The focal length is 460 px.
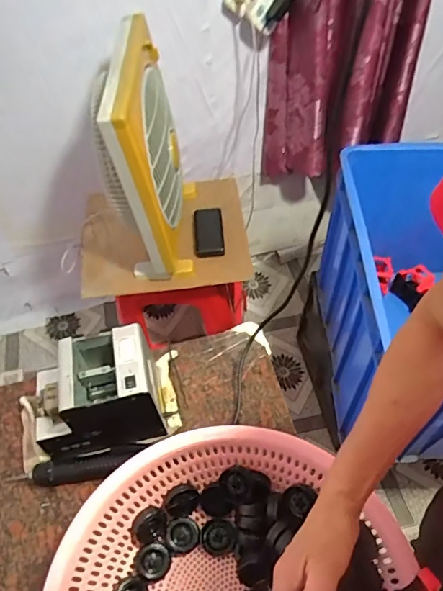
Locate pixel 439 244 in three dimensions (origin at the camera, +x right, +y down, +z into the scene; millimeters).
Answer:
(603, -136, 1279)

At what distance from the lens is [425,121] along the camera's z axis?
166.1cm

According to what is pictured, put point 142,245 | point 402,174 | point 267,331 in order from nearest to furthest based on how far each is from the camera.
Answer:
point 402,174, point 142,245, point 267,331

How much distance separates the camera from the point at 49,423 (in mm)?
665

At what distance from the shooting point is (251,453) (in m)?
0.558

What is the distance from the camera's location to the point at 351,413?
94.9 cm

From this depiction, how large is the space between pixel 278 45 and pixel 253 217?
53.8 cm

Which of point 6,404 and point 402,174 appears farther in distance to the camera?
point 402,174

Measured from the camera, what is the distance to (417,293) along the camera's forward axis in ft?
3.993

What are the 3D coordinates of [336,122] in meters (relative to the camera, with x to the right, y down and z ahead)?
(0.341, -0.504, 1.426)

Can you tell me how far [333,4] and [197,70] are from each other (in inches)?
15.90

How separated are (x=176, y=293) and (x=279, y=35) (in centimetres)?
75.8

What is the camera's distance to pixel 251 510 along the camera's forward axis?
1.842 feet

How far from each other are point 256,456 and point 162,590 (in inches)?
8.57

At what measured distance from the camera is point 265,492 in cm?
58.7

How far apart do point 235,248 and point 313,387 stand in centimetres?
56.2

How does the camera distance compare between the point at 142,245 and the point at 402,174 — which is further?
the point at 142,245

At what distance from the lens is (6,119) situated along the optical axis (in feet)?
4.131

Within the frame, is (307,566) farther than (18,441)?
No

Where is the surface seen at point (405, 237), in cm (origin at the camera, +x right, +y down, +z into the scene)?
(49.8, -15.0, 124.9)

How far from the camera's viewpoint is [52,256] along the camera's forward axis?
162.6 centimetres

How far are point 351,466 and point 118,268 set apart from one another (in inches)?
36.67

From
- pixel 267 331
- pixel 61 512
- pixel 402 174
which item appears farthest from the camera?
pixel 267 331
